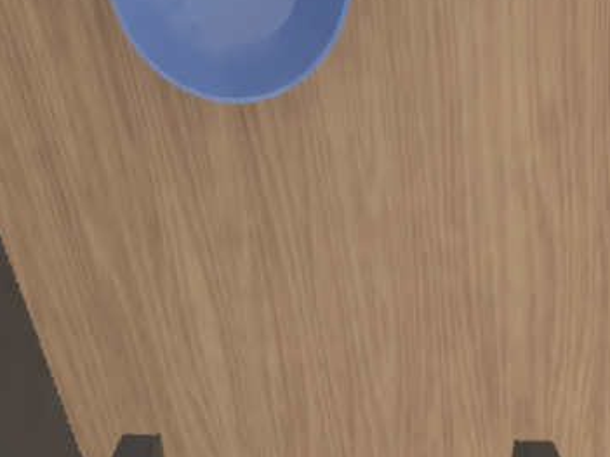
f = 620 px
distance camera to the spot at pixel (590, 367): 18.1 inches
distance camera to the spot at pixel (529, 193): 16.6 inches
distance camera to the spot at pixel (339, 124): 16.3 inches
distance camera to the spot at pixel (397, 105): 16.1 inches
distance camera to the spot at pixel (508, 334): 17.9 inches
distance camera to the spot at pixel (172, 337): 18.4 inches
